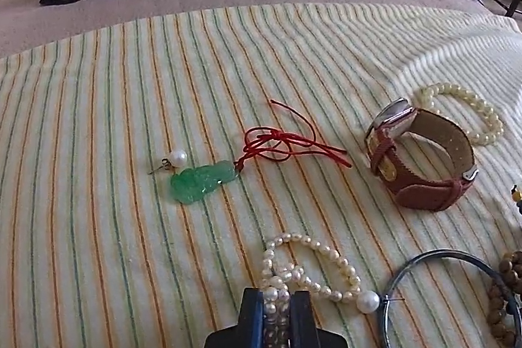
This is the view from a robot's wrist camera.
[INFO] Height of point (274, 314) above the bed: 1.6 cm.
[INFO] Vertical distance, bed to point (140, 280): 0.0 cm.
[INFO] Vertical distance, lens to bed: 12.8 cm.
